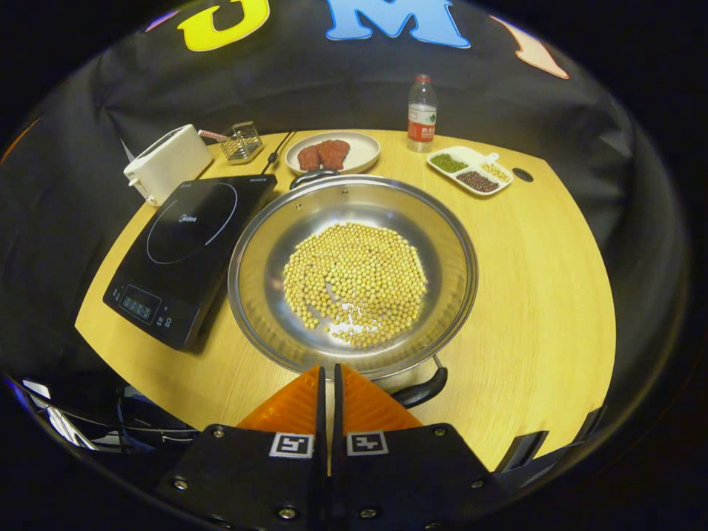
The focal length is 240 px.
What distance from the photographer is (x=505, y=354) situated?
22.8cm

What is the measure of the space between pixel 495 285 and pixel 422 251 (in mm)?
119

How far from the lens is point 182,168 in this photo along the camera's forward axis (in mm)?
431

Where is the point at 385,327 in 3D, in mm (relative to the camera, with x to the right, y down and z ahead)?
(36, 77, 254)

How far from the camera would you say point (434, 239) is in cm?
28.0

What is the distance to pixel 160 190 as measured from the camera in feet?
1.26

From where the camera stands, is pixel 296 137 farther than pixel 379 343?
Yes

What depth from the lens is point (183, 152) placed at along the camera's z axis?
41.4cm

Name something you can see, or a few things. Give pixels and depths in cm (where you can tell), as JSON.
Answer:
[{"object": "wide steel pot", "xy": [266, 244], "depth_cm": 28.6}, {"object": "water bottle", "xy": [422, 113]}, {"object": "wooden table", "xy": [540, 295]}, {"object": "black induction cooktop", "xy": [191, 235], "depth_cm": 31.1}, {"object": "small wire rack", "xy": [242, 142]}, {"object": "white toaster", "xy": [170, 162], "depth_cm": 38.3}]

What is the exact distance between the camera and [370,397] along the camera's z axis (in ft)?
0.33

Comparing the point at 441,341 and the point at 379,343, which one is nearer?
the point at 441,341

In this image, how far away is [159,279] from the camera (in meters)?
0.27

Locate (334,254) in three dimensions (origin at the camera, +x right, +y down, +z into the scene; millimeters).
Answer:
(-25, -17, 307)

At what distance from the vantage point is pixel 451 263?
0.26 metres

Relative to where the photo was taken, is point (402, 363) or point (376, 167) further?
point (376, 167)

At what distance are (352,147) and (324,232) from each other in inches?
12.64

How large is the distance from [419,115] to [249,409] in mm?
634

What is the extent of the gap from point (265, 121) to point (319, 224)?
53.7cm
